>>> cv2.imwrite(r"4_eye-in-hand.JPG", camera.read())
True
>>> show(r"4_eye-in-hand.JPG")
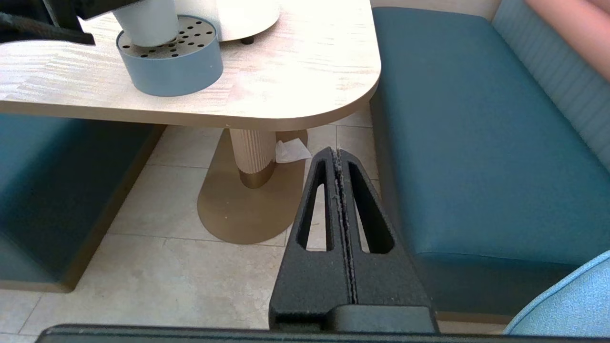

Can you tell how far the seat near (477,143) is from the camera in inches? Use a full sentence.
As far as I can tell, the seat near (477,143) is 29.2 inches from the camera.
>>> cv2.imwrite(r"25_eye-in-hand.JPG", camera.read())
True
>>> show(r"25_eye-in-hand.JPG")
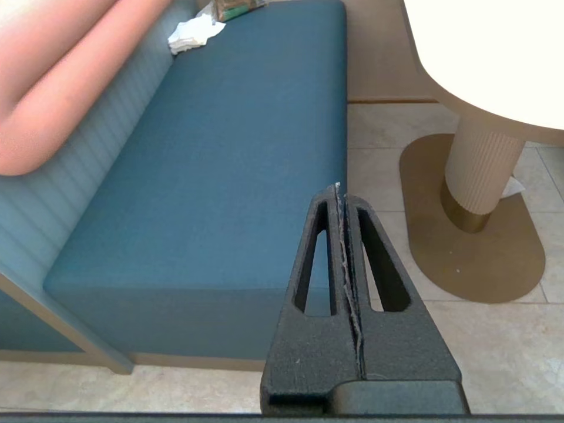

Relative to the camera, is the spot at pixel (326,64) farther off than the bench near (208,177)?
yes
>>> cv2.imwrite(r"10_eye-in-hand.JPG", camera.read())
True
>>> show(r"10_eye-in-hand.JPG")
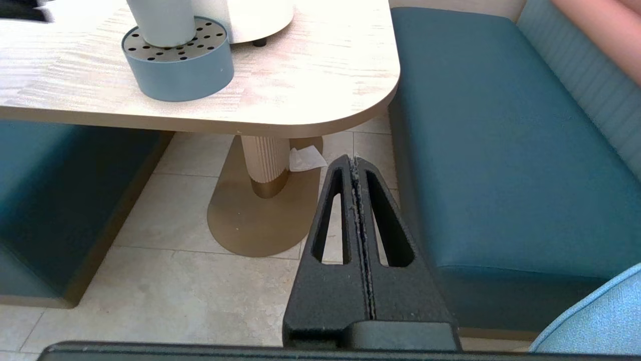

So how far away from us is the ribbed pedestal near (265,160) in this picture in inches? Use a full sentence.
The camera is separated from the ribbed pedestal near (265,160) by 42.0 inches.
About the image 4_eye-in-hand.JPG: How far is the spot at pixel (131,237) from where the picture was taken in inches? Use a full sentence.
The spot at pixel (131,237) lies at roughly 41.1 inches from the camera.
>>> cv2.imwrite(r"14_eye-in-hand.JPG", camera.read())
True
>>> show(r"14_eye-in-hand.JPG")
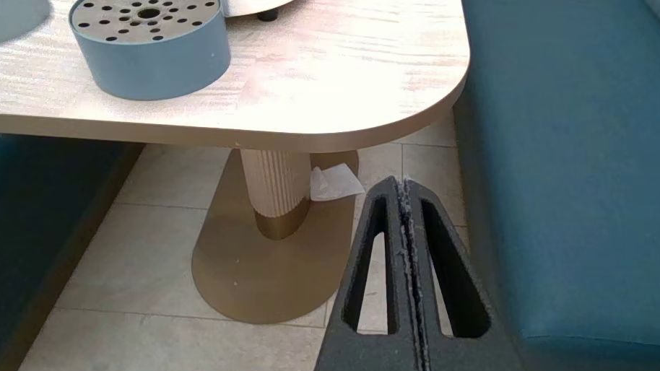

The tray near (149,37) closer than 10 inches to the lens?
no
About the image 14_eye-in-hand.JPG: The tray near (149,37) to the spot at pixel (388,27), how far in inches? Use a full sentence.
The actual distance between the tray near (149,37) and the spot at pixel (388,27) is close to 8.6 inches.
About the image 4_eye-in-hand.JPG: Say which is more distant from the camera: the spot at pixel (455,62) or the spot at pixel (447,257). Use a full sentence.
When the spot at pixel (455,62) and the spot at pixel (447,257) are compared by camera distance, the farther is the spot at pixel (455,62).
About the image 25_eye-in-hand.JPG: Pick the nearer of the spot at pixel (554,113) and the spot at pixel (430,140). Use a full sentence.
Between the spot at pixel (554,113) and the spot at pixel (430,140), the one closer to the camera is the spot at pixel (554,113).
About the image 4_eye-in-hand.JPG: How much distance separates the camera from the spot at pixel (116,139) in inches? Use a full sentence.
The range from the camera to the spot at pixel (116,139) is 40.5 inches.
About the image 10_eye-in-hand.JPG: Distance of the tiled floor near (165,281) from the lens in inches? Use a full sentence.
From where the picture was taken, the tiled floor near (165,281) is about 38.5 inches away.
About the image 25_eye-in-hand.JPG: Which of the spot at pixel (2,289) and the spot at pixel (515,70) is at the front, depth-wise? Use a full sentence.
Of the spot at pixel (2,289) and the spot at pixel (515,70), the lower depth value goes to the spot at pixel (515,70).
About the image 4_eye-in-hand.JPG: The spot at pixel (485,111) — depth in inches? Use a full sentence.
From the lens, the spot at pixel (485,111) is about 32.4 inches away.
